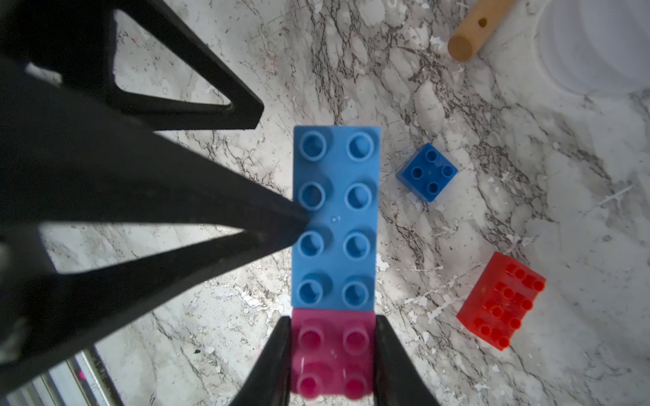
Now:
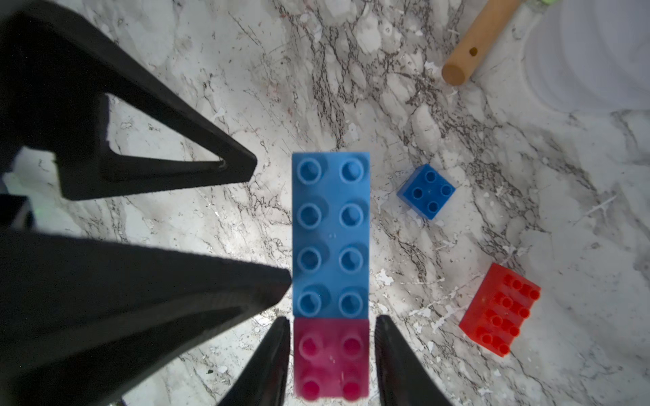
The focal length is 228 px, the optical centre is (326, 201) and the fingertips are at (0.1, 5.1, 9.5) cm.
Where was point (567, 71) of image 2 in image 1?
[587, 43]
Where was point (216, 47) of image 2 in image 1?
[212, 16]
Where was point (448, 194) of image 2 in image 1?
[450, 175]
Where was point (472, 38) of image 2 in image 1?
[481, 8]
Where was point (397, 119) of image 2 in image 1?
[399, 96]
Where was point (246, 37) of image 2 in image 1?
[244, 6]
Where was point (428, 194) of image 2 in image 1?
[429, 174]
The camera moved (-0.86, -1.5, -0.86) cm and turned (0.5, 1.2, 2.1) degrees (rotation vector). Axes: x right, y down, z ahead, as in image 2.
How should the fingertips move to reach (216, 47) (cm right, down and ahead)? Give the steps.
Match in image 1: (212, 16)
Lens distortion: small
Without the rotation = (212, 16) rotated by (-0.5, -1.2, -2.1) degrees = (200, 22)
Parallax in y = 22 - 47 = -25 px
Pixels from centre = 22 - 201 = -179 px
Depth = (focal length * move down - pixels from centre * move ahead) / parallax = (228 * (-1.5) - (-179) * (-0.86)) / (-25) = (-342 - 153.94) / (-25) = -495.94 / (-25) = 19.8 cm
Right of the camera: about -9.6 cm
Down from the camera: about -12.6 cm
Offset = (right, down, depth) - fingertips = (-9.6, -12.6, 19.8) - (0.1, 5.1, 9.5) = (-9.7, -17.7, 10.3) cm
Would the fingertips close on that exact spot? no
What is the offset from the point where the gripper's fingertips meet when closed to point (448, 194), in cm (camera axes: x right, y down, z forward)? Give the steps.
Match in image 1: (450, 175)
Lens distortion: small
Without the rotation = (450, 175) rotated by (-0.5, -1.2, -2.1) degrees = (443, 173)
Parallax in y = 173 - 194 = -21 px
Pixels from centre = 173 - 201 = -28 px
Depth = (focal length * move down - pixels from centre * move ahead) / parallax = (228 * (-1.5) - (-28) * (-0.86)) / (-21) = (-342 - 24.08) / (-21) = -366.08 / (-21) = 17.4 cm
Right of the camera = (x - centre x) * depth / focal length = (448 - 326) * 17.4 / 228 = 9.3 cm
Down from the camera = (y - centre y) * depth / focal length = (194 - 201) * 17.4 / 228 = -0.5 cm
Offset = (right, down, depth) - fingertips = (9.3, -0.5, 17.4) - (0.1, 5.1, 9.5) = (9.2, -5.6, 7.9) cm
Would the fingertips close on that exact spot? no
